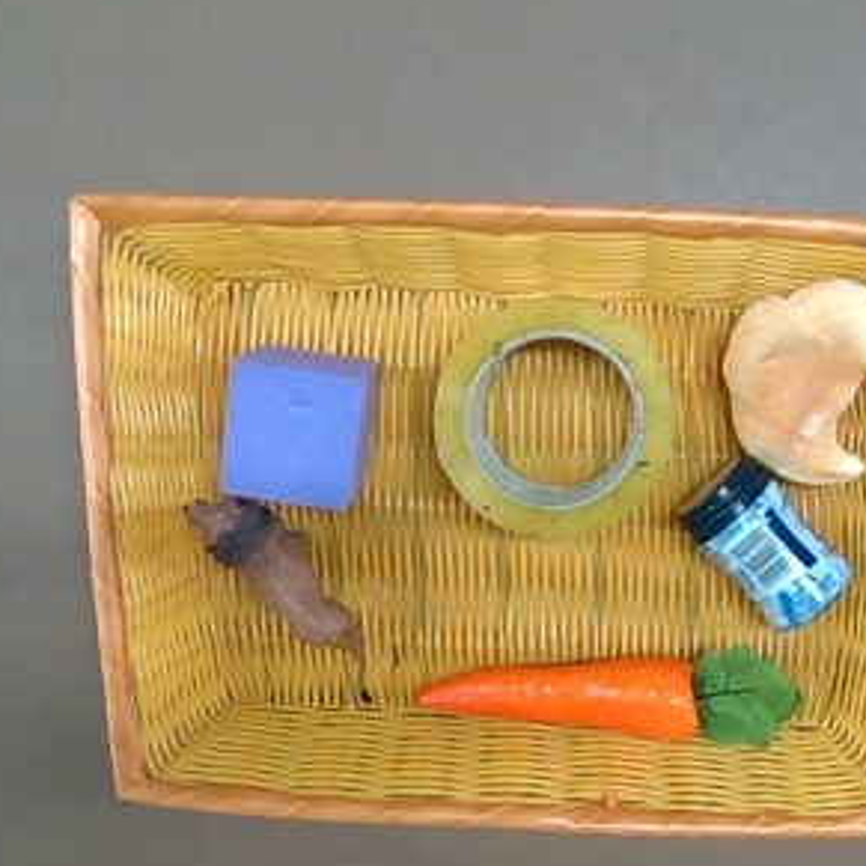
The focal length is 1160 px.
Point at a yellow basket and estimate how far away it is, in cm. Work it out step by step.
Pixel: (233, 718)
Endpoints: (502, 825), (519, 206)
Size in the image = √((519 - 502)² + (825 - 206)²) = 619 px
True size ≈ 28.5 cm
Distance = focal length · true size / size in the image = 1160 · 28.5 / 619 = 53.4 cm
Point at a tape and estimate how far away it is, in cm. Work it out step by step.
Pixel: (552, 510)
Endpoints: (435, 418), (674, 418)
Size in the image = 674 - 435 = 239 px
True size ≈ 10.9 cm
Distance = focal length · true size / size in the image = 1160 · 10.9 / 239 = 52.9 cm
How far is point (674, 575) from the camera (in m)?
0.589
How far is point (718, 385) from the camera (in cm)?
57.0
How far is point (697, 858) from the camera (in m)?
0.612
